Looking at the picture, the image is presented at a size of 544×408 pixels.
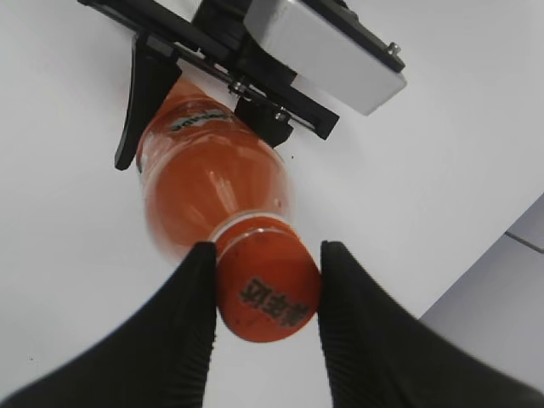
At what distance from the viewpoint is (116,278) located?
348 millimetres

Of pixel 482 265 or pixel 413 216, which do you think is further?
pixel 482 265

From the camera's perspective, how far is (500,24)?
40.1 cm

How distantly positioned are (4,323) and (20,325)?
0.45 inches

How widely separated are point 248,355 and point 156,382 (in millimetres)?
387

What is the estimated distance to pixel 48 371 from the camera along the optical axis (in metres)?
0.351

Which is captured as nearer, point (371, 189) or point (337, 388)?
point (337, 388)

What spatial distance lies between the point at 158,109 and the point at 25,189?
0.149 m

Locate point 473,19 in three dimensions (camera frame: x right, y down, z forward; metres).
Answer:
(0.185, -0.156, 0.389)

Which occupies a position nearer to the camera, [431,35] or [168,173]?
[168,173]

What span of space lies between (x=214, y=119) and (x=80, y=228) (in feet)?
0.657

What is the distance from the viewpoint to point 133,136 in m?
0.224

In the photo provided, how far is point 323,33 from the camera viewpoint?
0.157 metres

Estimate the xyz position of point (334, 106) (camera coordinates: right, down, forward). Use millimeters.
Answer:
(53, -72, 370)

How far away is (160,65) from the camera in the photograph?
212 mm

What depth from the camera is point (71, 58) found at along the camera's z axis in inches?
11.25

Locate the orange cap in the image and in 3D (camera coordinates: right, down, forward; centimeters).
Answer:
(268, 293), at (-0.2, 2.7, 10.7)

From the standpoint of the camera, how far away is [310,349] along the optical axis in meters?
0.451
